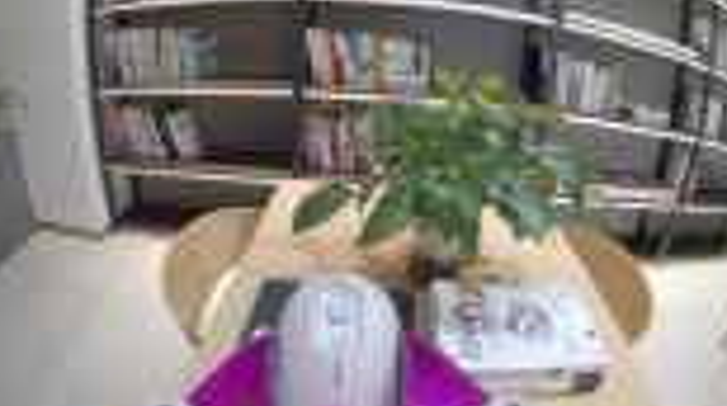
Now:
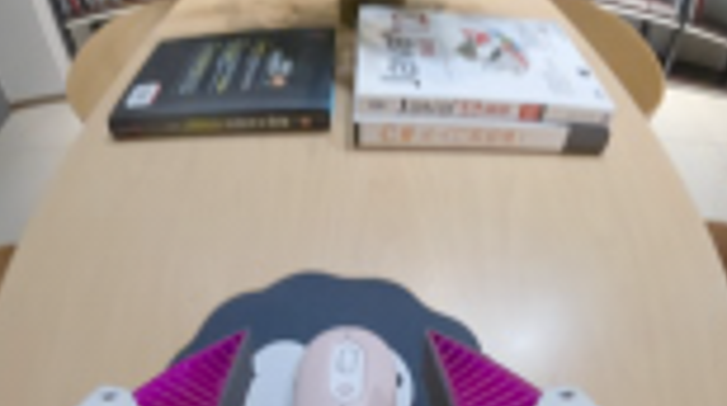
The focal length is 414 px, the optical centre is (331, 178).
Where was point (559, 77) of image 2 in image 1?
[573, 341]
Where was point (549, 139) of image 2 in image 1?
[562, 386]
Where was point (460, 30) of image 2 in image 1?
[506, 304]
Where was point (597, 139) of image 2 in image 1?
[594, 381]
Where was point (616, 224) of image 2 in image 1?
out of view
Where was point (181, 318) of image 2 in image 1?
out of view
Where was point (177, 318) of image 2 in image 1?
out of view
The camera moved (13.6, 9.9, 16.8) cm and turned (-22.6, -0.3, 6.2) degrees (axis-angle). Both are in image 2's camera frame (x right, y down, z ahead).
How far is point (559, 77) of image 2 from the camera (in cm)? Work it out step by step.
In image 1: (573, 341)
Lens distortion: too large to triangulate
Estimated depth ≈ 37.6 cm
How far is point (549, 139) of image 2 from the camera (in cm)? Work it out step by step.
In image 1: (562, 386)
Lens distortion: too large to triangulate
Estimated depth ≈ 36.6 cm
